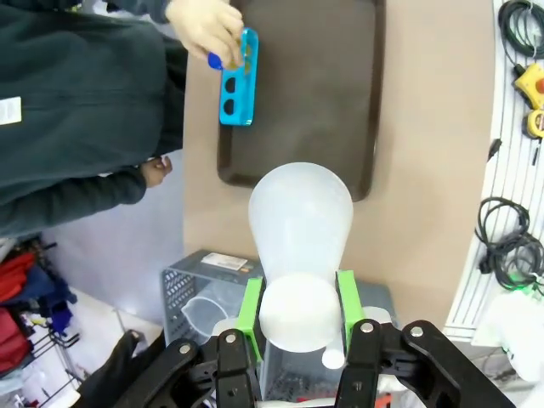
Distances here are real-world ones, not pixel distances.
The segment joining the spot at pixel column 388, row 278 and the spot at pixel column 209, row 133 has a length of 45.7 centimeters.
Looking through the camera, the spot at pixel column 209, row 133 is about 59.6 centimeters away.
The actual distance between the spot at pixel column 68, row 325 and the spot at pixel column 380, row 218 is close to 310.2 centimeters.
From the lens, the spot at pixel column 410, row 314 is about 57.5 centimeters away.
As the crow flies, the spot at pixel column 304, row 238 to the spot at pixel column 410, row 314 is 52.7 centimeters.
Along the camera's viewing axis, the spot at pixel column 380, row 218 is 54.8 centimeters out.
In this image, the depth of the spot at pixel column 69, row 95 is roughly 42.7 centimeters.
